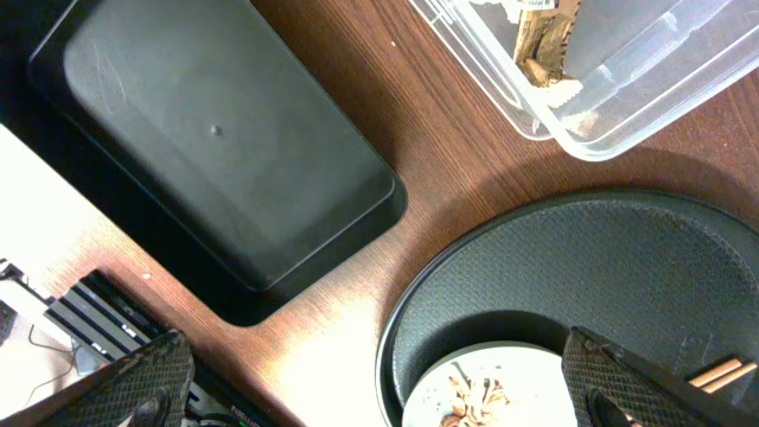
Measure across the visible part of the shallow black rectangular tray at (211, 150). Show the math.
Actual size ≈ 18.4 cm
Edge pixels: (111, 219), (276, 35)
Size in the image = sqrt((276 - 111)^2 + (219 - 35)^2) = 247 px
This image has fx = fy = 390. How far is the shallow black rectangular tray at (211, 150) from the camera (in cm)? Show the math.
Depth = focal length * actual size / size in the image = 390 * 18.4 / 247 = 29.1 cm
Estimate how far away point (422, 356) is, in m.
0.366
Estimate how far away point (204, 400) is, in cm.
36.6
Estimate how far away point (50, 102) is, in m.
0.294
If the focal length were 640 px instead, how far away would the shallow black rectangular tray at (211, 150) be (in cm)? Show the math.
Depth = focal length * actual size / size in the image = 640 * 18.4 / 247 = 47.7 cm
